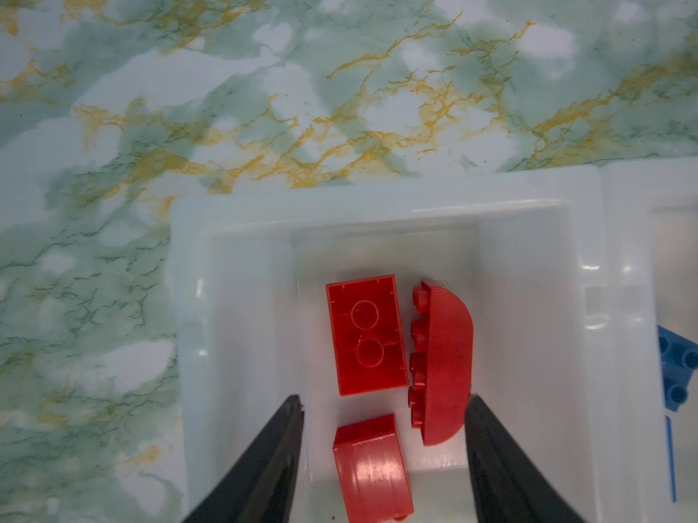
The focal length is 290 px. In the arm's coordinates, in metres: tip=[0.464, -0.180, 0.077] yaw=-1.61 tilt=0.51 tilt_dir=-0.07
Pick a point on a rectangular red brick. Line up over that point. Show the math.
Rectangular red brick: at (366, 334)
Spot straight below the gripper: (376, 365)
Gap right in the picture ≈ -0.005 m
Gap up in the picture ≈ 0.013 m
Picture right, in the arm's axes = (cos(yaw), sin(yaw)) = (cos(-1.61), sin(-1.61)) = (-0.039, -0.999)
Picture up, in the arm's axes = (-sin(yaw), cos(yaw)) = (0.999, -0.039)
Move = gap right × picture right + gap up × picture up = -0.005 × (-0.039, -0.999) + 0.013 × (0.999, -0.039) = (0.013, 0.004) m
New position = tip + move = (0.464, -0.180) + (0.013, 0.004) = (0.477, -0.176) m
Distance to move = √(0.013² + 0.004²) = 0.014 m
Already lined up (within 0.02 m)? 0.014 < 0.02, so yes
